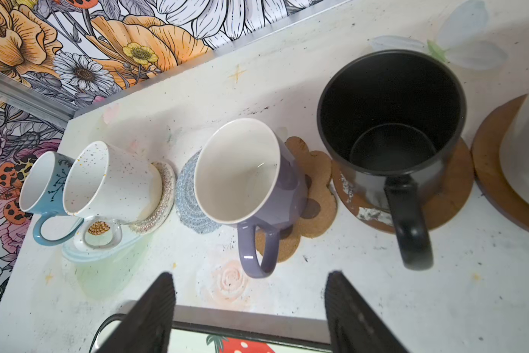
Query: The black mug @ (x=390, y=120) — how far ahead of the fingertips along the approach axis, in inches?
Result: 5.9 in
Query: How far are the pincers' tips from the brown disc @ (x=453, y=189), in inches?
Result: 7.7 in
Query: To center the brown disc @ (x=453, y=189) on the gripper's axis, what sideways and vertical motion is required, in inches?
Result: 6.5 in to the right / 1.4 in down
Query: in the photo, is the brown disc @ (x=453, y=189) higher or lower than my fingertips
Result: higher
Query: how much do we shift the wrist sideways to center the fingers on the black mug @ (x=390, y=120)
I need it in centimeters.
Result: 13.1 cm to the right
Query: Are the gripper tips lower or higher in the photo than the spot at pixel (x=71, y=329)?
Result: higher
